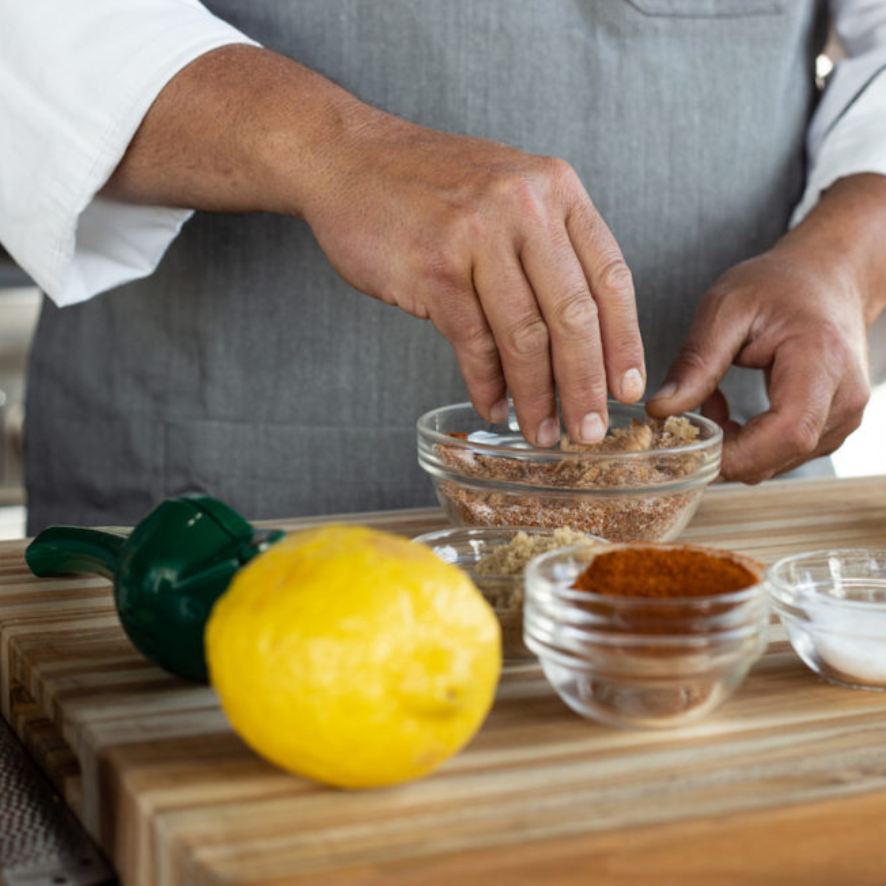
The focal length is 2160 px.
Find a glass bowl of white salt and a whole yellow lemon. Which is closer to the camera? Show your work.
Glass bowl of white salt: at (878, 612), depth: about 75.7 cm
Whole yellow lemon: at (352, 657), depth: about 65.8 cm
Depths: 65.8 < 75.7
Closer: whole yellow lemon
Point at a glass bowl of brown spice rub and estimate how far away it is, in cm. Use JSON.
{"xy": [572, 474], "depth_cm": 90.7}
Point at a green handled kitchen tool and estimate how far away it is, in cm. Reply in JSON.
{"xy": [159, 572], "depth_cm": 74.3}
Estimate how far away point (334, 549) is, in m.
0.684
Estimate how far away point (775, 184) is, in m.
1.187
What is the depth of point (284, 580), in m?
0.677
